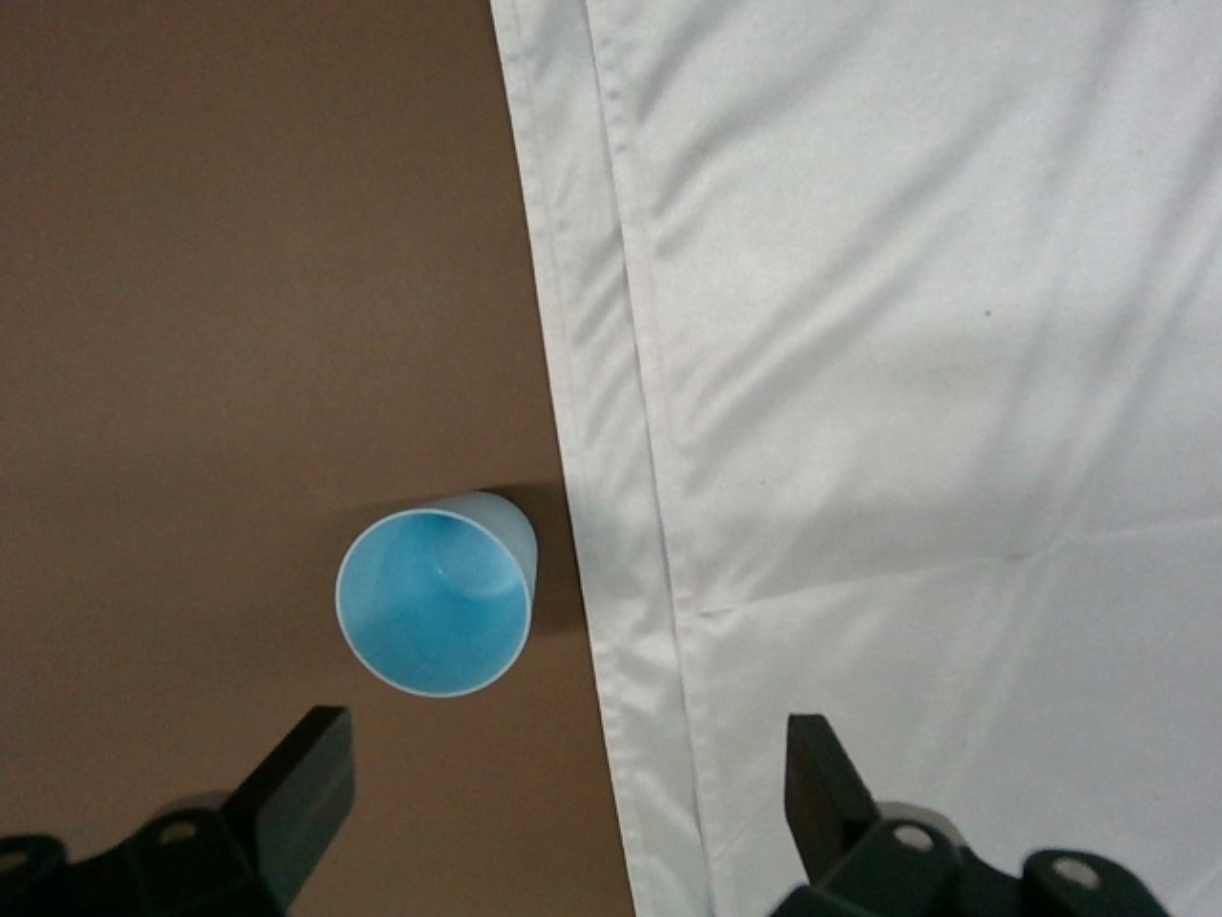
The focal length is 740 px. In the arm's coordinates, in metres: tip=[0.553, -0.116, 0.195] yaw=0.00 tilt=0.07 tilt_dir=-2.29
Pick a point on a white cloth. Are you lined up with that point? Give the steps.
White cloth: at (881, 266)
Where the gripper would land: (615, 537)
Offset right in the image ~ 0.123 m
Offset up in the image ~ 0.124 m
Image right, in the arm's axes = (cos(yaw), sin(yaw)) = (cos(0.00), sin(0.00)) = (1.000, 0.000)
Image up, in the arm's axes = (-sin(yaw), cos(yaw)) = (0.000, 1.000)
Move = offset right * image right + offset up * image up = 0.123 * (1.000, 0.000) + 0.124 * (0.000, 1.000) = (0.123, 0.124) m
Target = tip + move = (0.553, -0.116) + (0.123, 0.124) = (0.676, 0.008) m
Distance to move = sqrt(0.123**2 + 0.124**2) = 0.175 m
Lined up (within 0.02 m)? 0.175 >= 0.02, so no
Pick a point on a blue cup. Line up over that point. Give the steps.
Blue cup: at (434, 583)
Where the gripper would land: (615, 537)
Offset right in the image ~ -0.089 m
Offset up in the image ~ -0.021 m
Image right, in the arm's axes = (cos(yaw), sin(yaw)) = (cos(0.00), sin(0.00)) = (1.000, 0.000)
Image up, in the arm's axes = (-sin(yaw), cos(yaw)) = (0.000, 1.000)
Move = offset right * image right + offset up * image up = -0.089 * (1.000, 0.000) + (-0.021) * (0.000, 1.000) = (-0.089, -0.021) m
Target = tip + move = (0.553, -0.116) + (-0.089, -0.021) = (0.464, -0.137) m
Distance to move = sqrt((-0.089)**2 + (-0.021)**2) = 0.091 m
Already lined up (within 0.02 m)? 0.091 >= 0.02, so no
